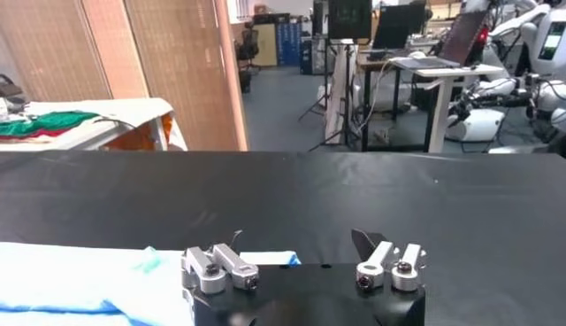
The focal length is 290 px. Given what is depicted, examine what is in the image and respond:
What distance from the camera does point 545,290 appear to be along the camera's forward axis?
0.953ft

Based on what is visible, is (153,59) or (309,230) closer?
(309,230)

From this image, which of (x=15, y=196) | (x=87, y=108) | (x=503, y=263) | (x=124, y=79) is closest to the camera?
(x=503, y=263)

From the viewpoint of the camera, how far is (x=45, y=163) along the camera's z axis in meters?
0.680

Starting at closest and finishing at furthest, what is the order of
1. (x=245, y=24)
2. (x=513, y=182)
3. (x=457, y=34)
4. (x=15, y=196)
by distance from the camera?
(x=513, y=182) < (x=15, y=196) < (x=457, y=34) < (x=245, y=24)

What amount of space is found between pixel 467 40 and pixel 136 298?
1708 mm

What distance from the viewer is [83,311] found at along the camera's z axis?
296 mm

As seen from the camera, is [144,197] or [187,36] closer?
[144,197]

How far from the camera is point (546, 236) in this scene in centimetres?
35.5

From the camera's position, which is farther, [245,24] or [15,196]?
[245,24]

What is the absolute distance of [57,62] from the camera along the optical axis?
1.972 m

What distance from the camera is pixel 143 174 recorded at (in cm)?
58.4

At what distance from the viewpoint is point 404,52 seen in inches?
92.61

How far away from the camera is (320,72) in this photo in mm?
5747

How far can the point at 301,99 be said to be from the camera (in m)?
4.251

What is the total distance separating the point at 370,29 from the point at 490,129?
140.5 cm

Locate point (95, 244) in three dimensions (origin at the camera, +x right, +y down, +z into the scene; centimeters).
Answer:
(-26.5, 10.8, 40.4)

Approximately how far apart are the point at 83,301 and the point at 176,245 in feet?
0.378

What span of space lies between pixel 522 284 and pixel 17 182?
2.825ft

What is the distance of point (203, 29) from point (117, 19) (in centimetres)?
50.2

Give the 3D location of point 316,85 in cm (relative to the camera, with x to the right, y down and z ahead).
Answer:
(54.4, -141.0, 500.1)

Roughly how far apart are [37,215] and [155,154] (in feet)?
0.817

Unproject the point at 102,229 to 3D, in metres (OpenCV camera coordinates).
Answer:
(-0.274, 0.093, 0.435)
